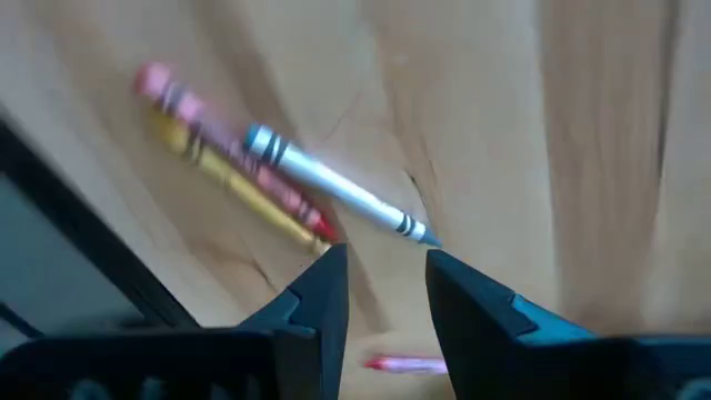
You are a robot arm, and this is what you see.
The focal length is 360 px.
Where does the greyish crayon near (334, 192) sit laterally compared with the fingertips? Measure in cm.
Left by 2.2cm
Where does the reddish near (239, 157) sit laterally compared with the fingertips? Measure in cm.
Left by 5.8cm
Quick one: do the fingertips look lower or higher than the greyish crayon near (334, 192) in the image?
Lower
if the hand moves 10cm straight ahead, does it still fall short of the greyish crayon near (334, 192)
No
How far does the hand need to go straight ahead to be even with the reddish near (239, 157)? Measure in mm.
39mm
